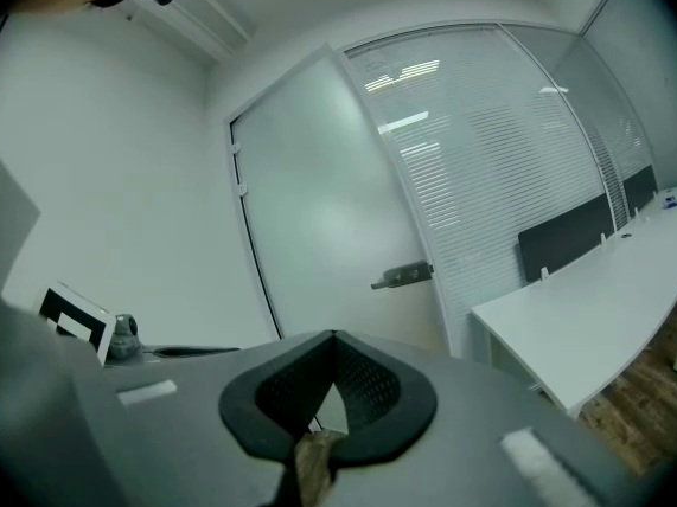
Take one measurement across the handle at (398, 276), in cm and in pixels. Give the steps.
Actual size ≈ 26.6 cm
Edges: (372, 283), (432, 268)
Size in the image = √((432 − 372)² + (283 − 268)²) = 62 px
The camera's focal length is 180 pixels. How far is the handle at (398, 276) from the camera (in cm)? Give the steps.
Depth = focal length × actual size / size in the image = 180 × 26.6 / 62 = 77.2 cm
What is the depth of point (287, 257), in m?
0.915
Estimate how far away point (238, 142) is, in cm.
101.8
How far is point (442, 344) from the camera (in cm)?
69.0
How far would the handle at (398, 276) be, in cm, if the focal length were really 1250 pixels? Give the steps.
Depth = focal length × actual size / size in the image = 1250 × 26.6 / 62 = 536.3 cm
